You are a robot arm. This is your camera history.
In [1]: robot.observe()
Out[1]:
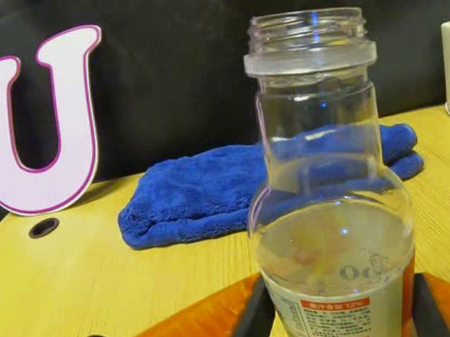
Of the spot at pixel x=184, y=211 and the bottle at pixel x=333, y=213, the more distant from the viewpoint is the spot at pixel x=184, y=211.
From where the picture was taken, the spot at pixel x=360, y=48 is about 8 cm away.
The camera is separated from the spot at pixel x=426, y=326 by 10 cm.
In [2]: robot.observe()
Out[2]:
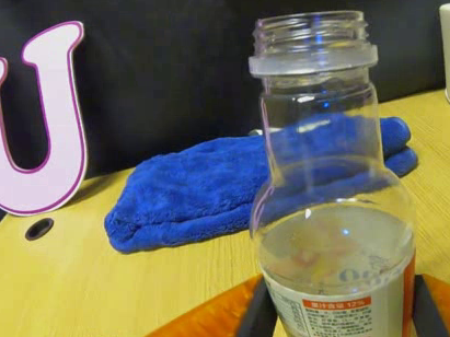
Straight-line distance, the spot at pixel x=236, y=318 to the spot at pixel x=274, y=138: 7 cm.
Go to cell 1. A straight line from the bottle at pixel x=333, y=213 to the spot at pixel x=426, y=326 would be 6 cm long.
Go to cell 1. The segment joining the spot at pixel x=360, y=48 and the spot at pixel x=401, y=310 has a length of 11 cm.
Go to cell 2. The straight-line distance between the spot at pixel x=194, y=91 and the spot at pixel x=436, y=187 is 35 cm.
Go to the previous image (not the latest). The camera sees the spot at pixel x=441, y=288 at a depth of 11 cm.
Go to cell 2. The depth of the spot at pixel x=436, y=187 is 27 cm.
